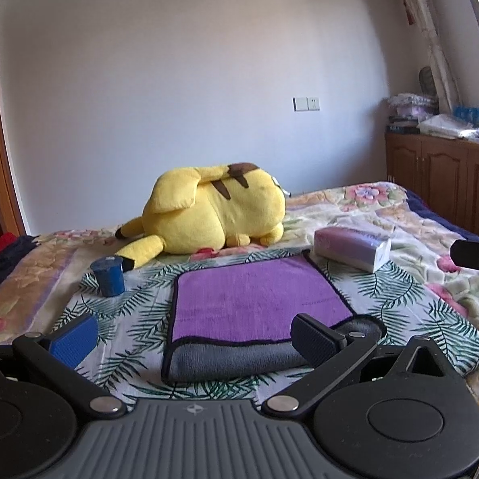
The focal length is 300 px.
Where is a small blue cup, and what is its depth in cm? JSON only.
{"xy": [109, 276], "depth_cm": 53.0}
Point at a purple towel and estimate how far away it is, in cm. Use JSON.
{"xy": [254, 302], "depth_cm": 46.2}
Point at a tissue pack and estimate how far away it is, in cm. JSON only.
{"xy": [351, 248], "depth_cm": 51.6}
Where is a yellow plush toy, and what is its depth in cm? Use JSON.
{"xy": [214, 217], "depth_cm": 72.2}
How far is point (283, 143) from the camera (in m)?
1.592
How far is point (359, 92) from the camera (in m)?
1.463
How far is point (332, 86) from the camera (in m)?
1.462
